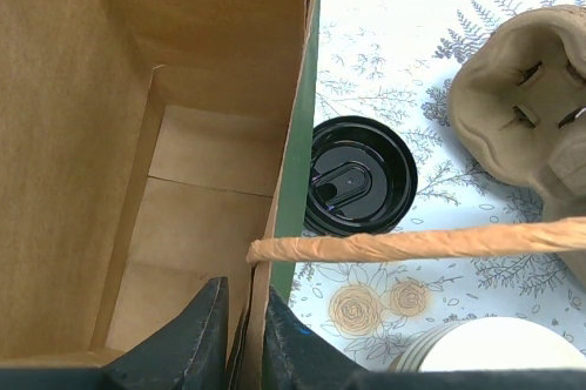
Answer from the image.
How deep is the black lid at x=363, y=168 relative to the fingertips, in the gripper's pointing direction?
The black lid at x=363, y=168: 17.9 centimetres.
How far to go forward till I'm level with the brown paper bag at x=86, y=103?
13.8 centimetres or so.
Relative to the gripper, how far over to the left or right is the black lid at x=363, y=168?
Estimate: 8.9 centimetres to the right.
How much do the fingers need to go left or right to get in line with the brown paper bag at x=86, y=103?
From here, 8.8 centimetres to the left.
